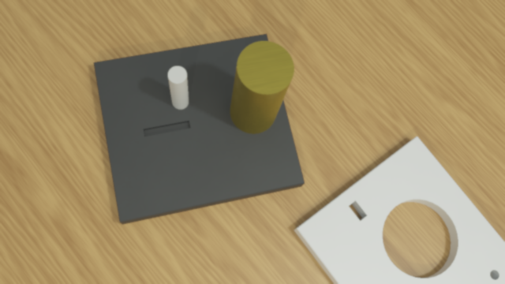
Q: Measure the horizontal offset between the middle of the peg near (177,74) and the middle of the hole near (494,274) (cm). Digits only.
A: 22.1
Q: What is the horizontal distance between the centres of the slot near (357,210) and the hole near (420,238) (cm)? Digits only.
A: 4.2
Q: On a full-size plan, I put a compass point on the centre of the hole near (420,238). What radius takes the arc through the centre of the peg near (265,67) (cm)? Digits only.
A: 13.0
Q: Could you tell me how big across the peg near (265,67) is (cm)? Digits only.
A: 2.9
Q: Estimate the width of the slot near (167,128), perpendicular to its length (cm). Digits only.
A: 0.5
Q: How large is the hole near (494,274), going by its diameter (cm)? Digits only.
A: 0.6
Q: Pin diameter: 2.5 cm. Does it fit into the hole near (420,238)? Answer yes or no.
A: Yes
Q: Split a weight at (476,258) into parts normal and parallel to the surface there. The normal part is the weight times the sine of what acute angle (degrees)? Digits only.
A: 90
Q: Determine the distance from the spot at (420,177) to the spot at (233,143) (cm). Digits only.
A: 12.1
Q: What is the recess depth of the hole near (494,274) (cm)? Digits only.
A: 0.7
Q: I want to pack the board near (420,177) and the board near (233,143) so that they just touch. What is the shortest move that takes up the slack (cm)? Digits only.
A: 1.9
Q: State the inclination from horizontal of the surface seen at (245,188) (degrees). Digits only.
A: 0
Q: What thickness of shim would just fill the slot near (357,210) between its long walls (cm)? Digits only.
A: 0.6
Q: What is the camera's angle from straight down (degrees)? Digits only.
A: 16
